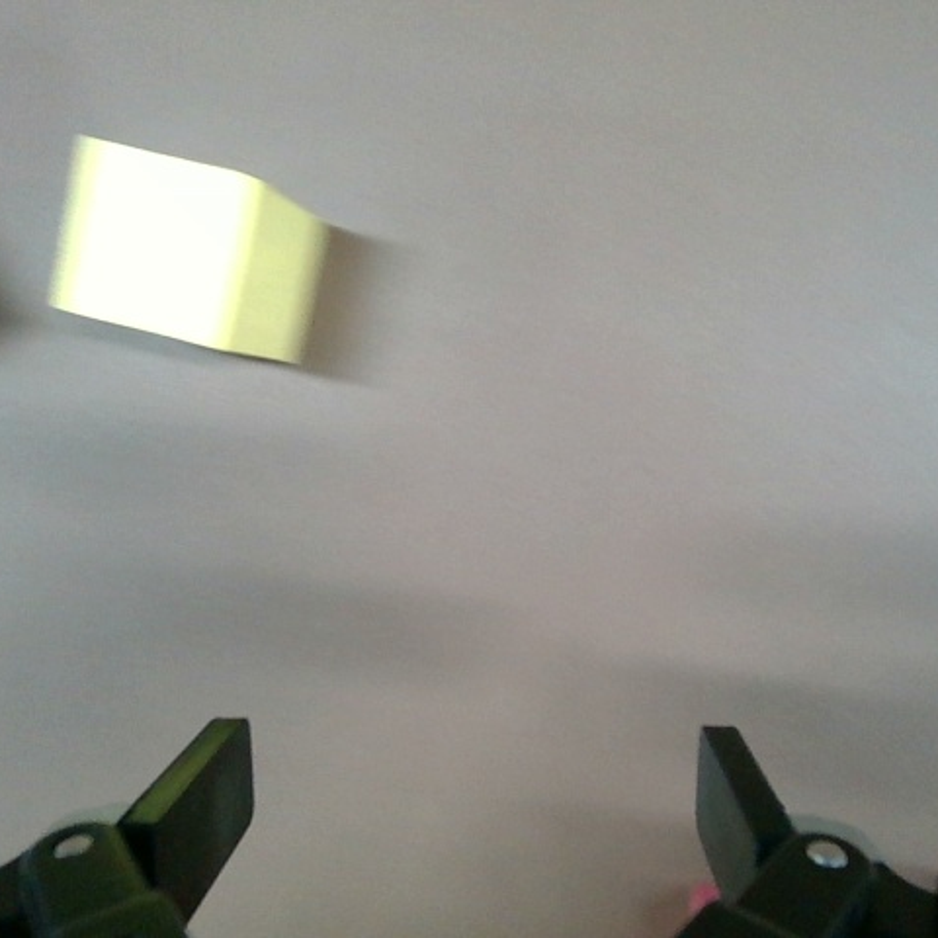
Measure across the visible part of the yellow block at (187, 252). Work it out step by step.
Actual span ≈ 5.8 cm
Edge pixels: (169, 335), (208, 166)
Apparent span = sqrt((208 - 169)^2 + (335 - 166)^2) = 173 px
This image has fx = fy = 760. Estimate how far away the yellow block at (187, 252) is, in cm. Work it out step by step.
Distance from the camera = focal length * actual span / apparent span = 760 * 5.8 / 173 = 25.5 cm
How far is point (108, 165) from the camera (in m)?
0.255
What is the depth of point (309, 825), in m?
0.340
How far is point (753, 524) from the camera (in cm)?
31.0
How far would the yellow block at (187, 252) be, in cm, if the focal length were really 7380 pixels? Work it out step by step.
Distance from the camera = focal length * actual span / apparent span = 7380 * 5.8 / 173 = 247.4 cm
